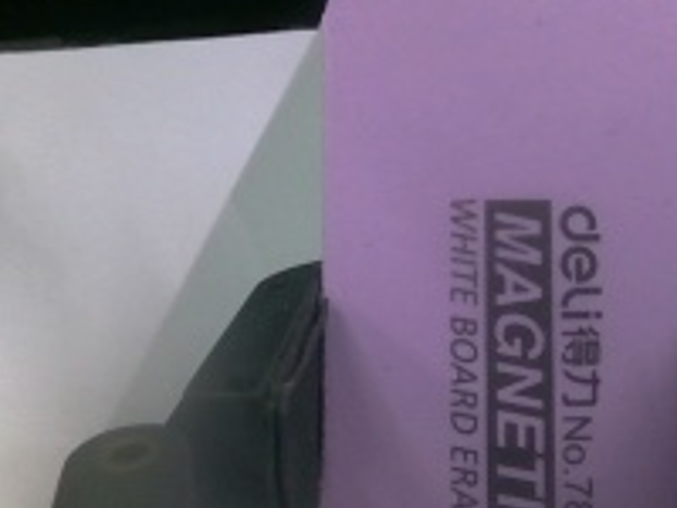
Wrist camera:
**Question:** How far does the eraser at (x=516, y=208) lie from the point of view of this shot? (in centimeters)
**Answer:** 7.9 cm

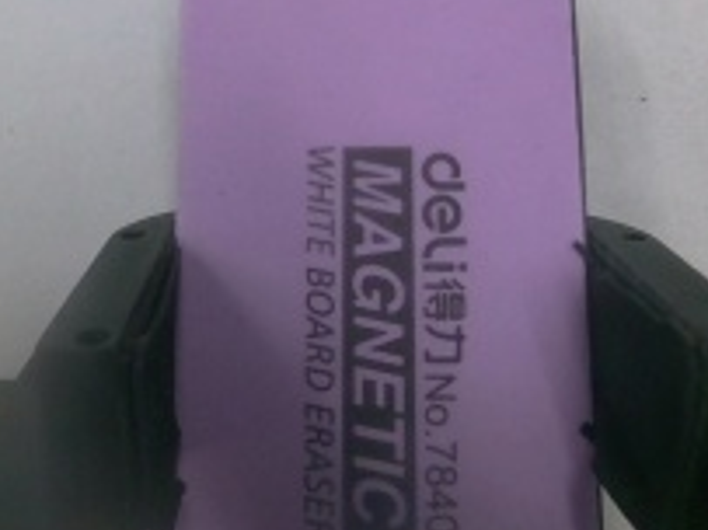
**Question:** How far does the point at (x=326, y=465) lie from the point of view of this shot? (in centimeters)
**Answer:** 7.9 cm

